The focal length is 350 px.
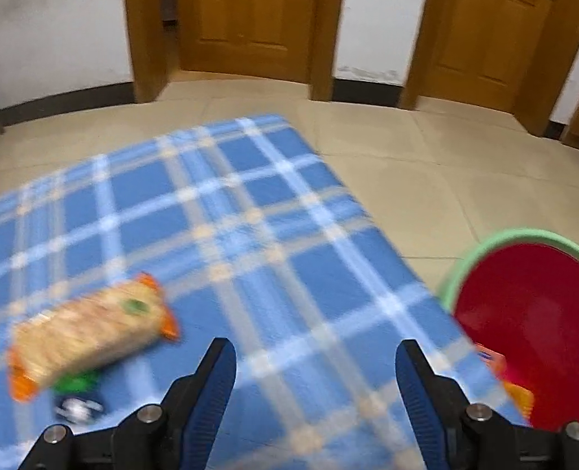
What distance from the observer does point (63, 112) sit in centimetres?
157.0

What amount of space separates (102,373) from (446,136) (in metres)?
1.671

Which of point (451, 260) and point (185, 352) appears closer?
point (185, 352)

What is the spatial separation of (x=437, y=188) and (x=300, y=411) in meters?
1.216

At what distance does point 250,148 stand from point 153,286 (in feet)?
0.549

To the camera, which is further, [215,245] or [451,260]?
[451,260]

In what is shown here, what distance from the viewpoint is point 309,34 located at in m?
1.548

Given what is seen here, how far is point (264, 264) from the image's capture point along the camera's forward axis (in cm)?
22.3

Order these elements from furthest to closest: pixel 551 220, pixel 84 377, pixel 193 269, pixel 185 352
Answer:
pixel 551 220, pixel 193 269, pixel 185 352, pixel 84 377

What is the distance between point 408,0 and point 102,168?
152.0 cm

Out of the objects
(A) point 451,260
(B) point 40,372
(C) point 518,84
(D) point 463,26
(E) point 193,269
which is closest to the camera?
(B) point 40,372

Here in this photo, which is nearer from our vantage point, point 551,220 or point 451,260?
point 451,260

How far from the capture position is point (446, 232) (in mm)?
1053

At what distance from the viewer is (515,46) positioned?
1.501 metres

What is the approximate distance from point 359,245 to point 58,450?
8.40 inches

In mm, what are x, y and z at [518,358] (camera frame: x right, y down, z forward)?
(319, 170, 386)

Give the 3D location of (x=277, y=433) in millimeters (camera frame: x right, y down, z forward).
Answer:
(-7, 97, 151)

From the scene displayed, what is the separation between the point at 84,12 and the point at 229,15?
0.767 metres

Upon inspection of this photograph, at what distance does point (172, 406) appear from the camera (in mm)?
78

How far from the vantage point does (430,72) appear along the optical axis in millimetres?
1681

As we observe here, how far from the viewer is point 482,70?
1.647 metres

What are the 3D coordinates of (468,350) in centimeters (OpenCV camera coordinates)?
(10.7, 6.9, 18.2)

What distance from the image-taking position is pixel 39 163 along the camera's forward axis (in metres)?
1.278
